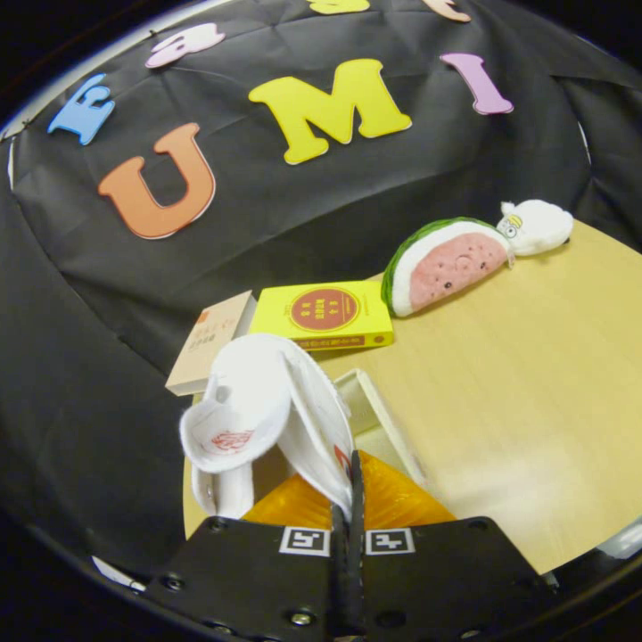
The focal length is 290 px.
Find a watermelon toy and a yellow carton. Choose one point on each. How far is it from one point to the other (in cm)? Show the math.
Watermelon toy: at (454, 251), depth: about 50.8 cm
Yellow carton: at (332, 315), depth: about 53.9 cm
Difference across the image: about 27.0 cm
Depth difference = 53.9 - 50.8 = 3.1 cm
Total distance = sqrt(difference across the image^2 + depth difference^2) = sqrt(27.0^2 + 3.1^2) = 27.2 cm
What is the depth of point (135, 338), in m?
0.71
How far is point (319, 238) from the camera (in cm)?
73.0
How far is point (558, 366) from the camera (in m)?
0.37
